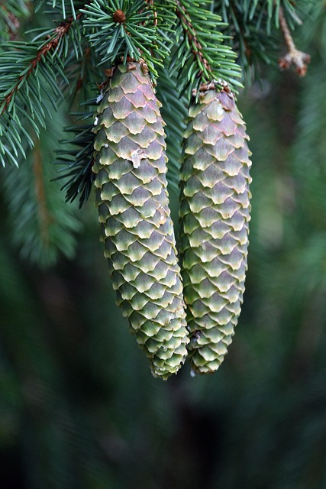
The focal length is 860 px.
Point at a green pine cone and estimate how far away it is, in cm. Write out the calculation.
Pixel: (139, 218)
Edges: (118, 66), (164, 378)
Size in the image = √((164 - 118)² + (378 - 66)²) = 315 px
Physical size ≈ 11.9 cm
Distance = focal length × physical size / size in the image = 860 × 11.9 / 315 = 32.5 cm
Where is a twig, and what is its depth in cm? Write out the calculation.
Pixel: (292, 50)
Edges: (279, 8), (301, 76)
Size in the image = √((301 - 279)² + (76 - 8)²) = 71 px
Physical size ≈ 3.3 cm
Distance = focal length × physical size / size in the image = 860 × 3.3 / 71 = 40.0 cm
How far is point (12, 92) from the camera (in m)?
0.340
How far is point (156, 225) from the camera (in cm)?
32.7
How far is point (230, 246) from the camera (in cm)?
34.3
